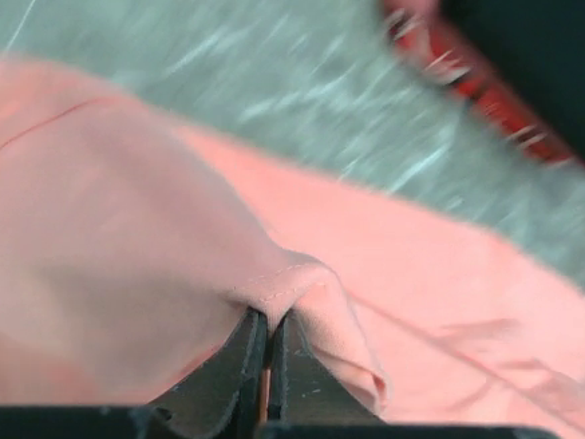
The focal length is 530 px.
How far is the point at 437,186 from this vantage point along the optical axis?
1.359 feet

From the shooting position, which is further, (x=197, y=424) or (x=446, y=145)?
(x=446, y=145)

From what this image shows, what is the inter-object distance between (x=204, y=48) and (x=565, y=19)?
0.804ft

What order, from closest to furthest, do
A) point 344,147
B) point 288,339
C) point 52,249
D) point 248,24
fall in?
point 288,339, point 52,249, point 248,24, point 344,147

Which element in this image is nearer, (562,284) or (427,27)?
(427,27)

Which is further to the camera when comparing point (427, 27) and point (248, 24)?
point (427, 27)

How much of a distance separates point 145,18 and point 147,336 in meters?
0.178

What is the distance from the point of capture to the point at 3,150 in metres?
0.231

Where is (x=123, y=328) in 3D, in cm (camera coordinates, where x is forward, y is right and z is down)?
(21.7, -7.1, 4.6)

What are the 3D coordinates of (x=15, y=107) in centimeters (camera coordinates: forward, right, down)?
(23.9, -12.4, -5.0)

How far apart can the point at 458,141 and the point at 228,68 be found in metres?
0.207

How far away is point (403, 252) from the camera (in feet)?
1.266

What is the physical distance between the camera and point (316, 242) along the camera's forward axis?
13.68 inches

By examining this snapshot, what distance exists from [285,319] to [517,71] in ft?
0.974

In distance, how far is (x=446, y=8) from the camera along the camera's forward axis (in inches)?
13.47

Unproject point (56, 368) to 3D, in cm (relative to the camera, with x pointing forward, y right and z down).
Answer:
(21.6, -9.9, 6.3)

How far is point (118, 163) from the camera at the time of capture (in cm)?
22.8

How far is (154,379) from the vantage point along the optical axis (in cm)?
21.4

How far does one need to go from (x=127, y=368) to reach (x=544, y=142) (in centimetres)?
39.2

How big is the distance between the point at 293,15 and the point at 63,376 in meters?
0.257

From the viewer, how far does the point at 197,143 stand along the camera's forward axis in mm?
306

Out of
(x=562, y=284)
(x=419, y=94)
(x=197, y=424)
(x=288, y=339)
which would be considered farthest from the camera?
(x=562, y=284)

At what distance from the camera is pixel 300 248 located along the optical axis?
1.118ft
